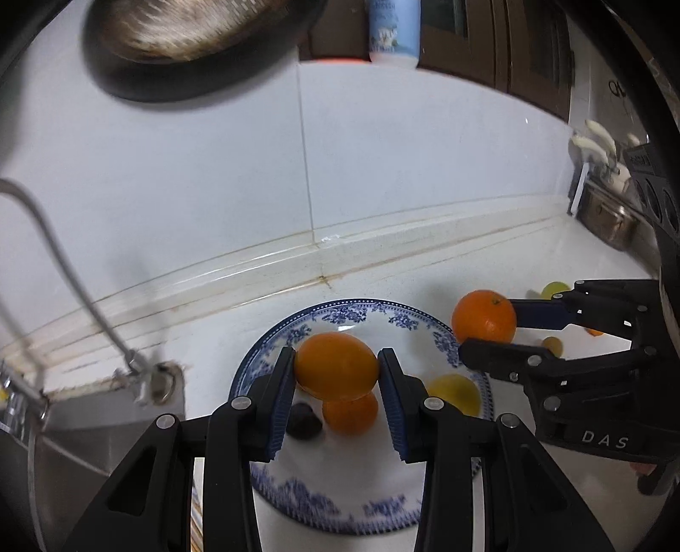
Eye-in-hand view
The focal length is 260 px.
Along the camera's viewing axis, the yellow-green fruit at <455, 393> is 0.16 metres out.
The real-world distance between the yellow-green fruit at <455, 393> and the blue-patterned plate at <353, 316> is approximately 0.13 metres.
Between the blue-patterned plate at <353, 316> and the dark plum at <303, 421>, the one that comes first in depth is the dark plum.
